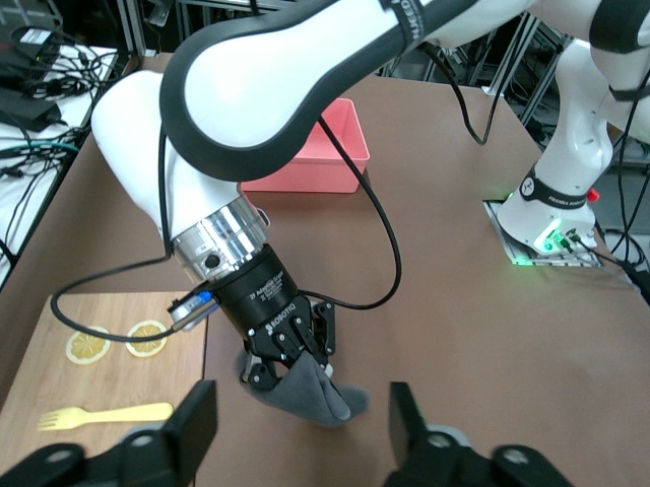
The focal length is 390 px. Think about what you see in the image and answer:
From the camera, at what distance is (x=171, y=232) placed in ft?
1.200

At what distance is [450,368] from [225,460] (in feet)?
1.241

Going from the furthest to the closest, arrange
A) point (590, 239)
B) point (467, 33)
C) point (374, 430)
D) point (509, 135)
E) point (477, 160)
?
point (509, 135)
point (477, 160)
point (590, 239)
point (374, 430)
point (467, 33)

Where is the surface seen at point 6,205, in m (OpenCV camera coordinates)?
(-0.612, -0.081, 0.743)

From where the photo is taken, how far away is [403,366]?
65.2 centimetres

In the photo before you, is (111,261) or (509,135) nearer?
(111,261)

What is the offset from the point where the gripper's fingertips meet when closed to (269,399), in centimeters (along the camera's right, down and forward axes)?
(-5.1, 9.5, 24.4)

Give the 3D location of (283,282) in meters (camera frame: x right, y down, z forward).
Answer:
(-0.045, 0.035, 0.403)

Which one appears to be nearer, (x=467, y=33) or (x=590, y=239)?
(x=467, y=33)

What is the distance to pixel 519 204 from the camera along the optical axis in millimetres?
881

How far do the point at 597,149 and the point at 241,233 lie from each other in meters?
0.716

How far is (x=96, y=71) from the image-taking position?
3.605 ft

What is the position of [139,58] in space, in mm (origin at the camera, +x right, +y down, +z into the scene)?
(-587, -591, 1215)

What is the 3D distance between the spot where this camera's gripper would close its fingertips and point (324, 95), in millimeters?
225

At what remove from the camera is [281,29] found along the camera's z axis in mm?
287

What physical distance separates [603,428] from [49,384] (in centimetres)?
83.5

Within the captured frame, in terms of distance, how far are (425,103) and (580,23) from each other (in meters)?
0.915

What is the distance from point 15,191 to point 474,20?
86.5cm

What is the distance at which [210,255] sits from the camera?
0.366 meters

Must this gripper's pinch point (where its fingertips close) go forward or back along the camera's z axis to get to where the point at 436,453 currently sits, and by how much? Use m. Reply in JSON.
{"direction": "back", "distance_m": 0.059}

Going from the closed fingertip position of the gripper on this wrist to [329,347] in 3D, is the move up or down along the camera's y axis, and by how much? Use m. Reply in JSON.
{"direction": "down", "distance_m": 0.047}

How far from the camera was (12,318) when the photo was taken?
0.598 metres

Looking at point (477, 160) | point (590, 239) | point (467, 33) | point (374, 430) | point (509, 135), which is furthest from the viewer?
point (509, 135)

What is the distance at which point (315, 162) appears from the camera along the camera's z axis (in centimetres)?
84.7

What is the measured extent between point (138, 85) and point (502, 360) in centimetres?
67.5

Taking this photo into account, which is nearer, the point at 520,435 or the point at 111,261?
the point at 520,435

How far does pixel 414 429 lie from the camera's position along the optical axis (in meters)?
0.119
